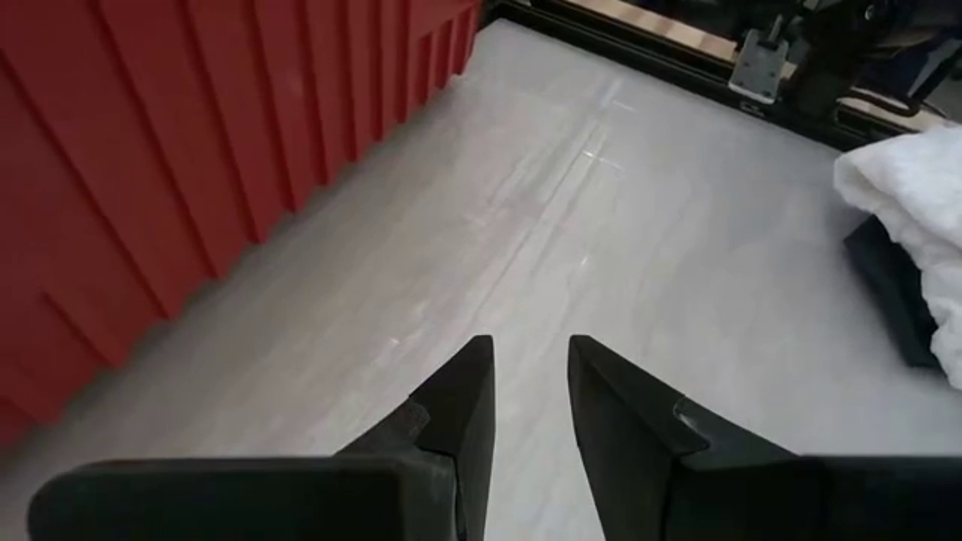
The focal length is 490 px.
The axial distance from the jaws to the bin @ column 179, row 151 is 99 mm.
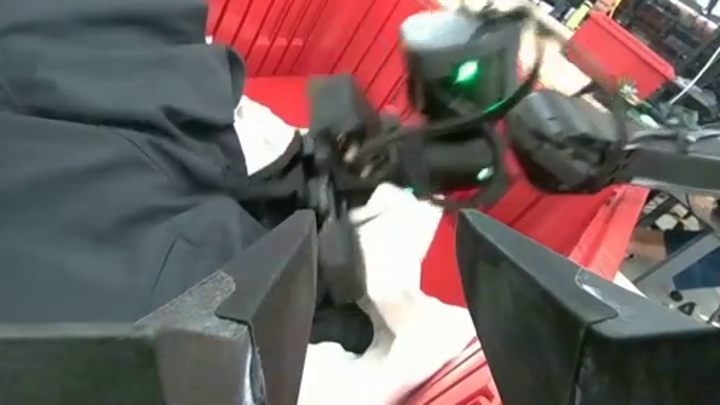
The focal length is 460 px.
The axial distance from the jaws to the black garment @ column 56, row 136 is 151 mm.
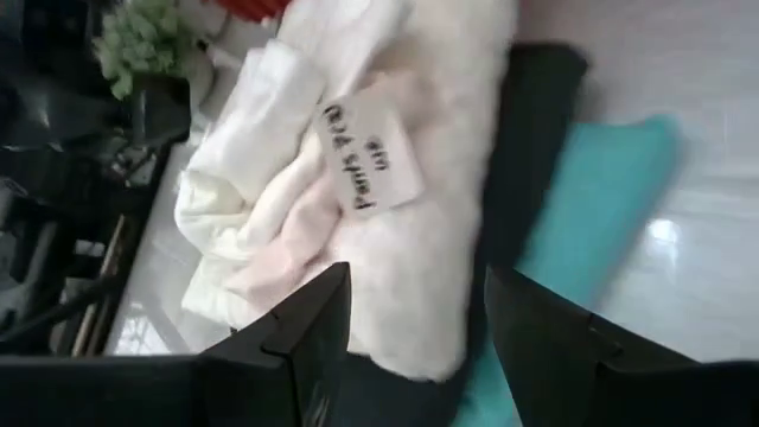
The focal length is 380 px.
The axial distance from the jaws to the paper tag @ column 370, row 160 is 82 mm.
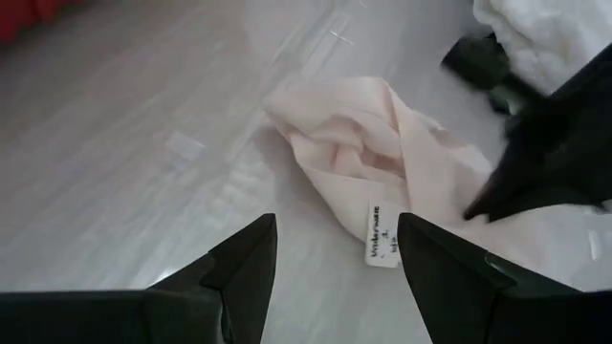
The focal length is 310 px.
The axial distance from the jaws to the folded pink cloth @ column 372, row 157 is 170 mm.
